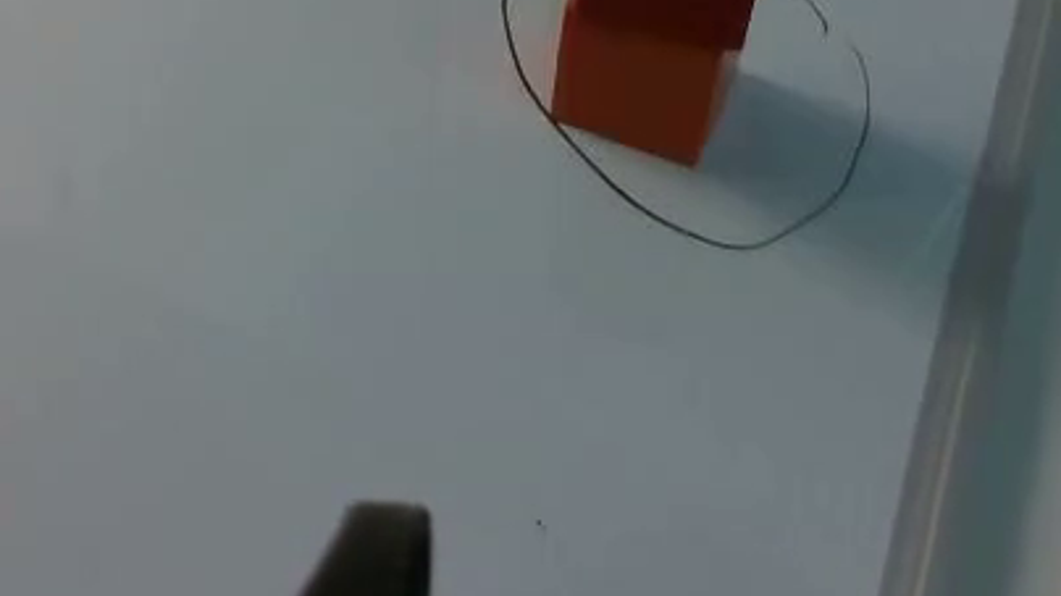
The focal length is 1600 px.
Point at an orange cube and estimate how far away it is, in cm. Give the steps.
Position in the image: (647, 93)
Endpoints: (560, 50), (717, 109)
Apparent size = sqrt((717 - 560)**2 + (109 - 50)**2) = 168 px
Real size ~ 5.0 cm
Depth = focal length * real size / apparent size = 1600 * 5.0 / 168 = 47.6 cm
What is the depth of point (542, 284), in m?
0.470
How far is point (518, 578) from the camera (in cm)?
40.9
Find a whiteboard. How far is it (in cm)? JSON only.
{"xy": [140, 227], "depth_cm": 47.7}
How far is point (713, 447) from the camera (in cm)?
43.7
